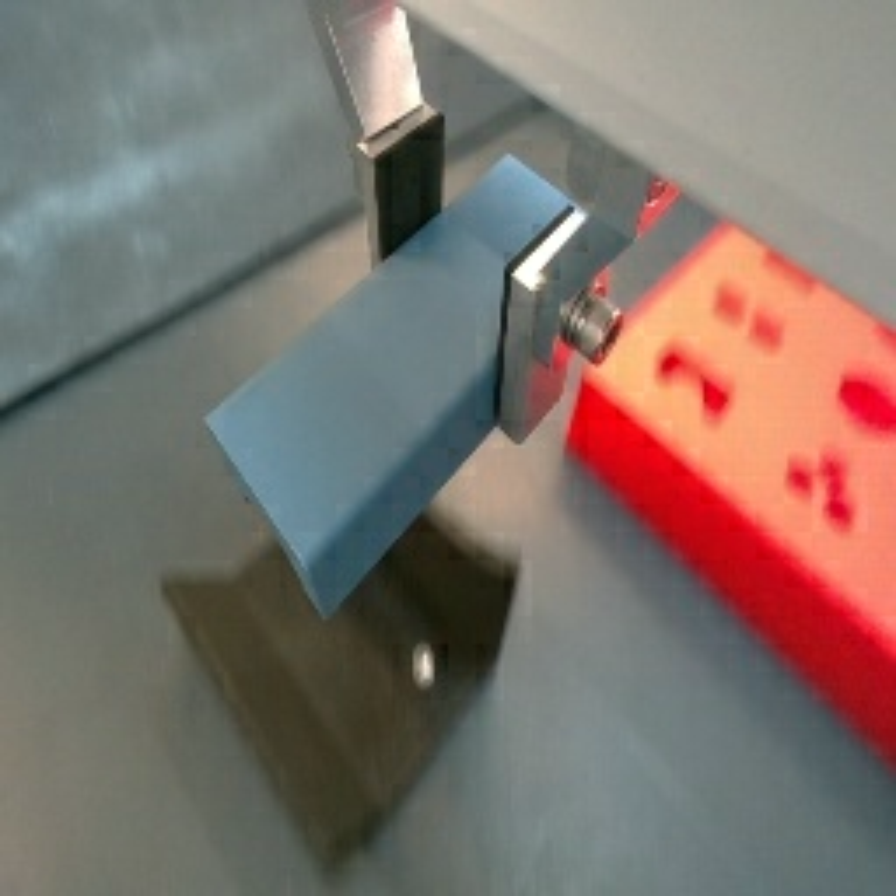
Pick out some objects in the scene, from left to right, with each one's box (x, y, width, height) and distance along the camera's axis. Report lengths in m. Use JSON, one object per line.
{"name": "dark brown bracket", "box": [164, 514, 354, 350], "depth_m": 0.251}
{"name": "red box with holes", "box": [570, 228, 326, 535], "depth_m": 0.301}

